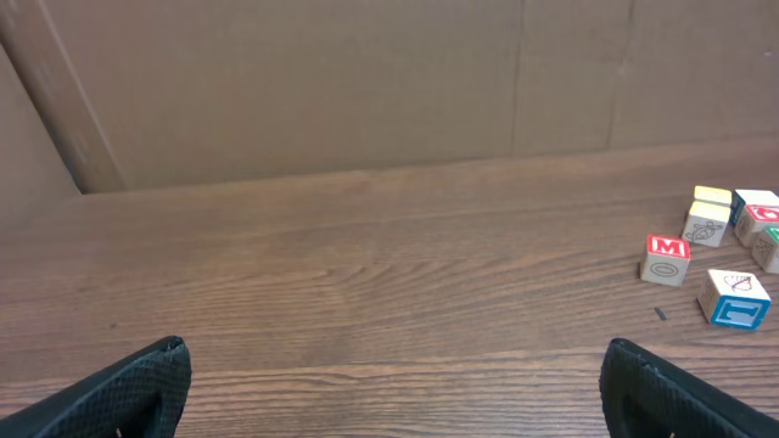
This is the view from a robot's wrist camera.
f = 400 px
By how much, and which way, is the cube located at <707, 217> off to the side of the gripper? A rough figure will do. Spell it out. thirty centimetres right
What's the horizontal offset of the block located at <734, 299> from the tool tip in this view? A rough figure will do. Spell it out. twenty-five centimetres right
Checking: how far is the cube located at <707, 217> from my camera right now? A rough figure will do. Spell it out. thirty-seven centimetres
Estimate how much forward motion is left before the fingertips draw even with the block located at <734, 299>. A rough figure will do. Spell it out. sixteen centimetres
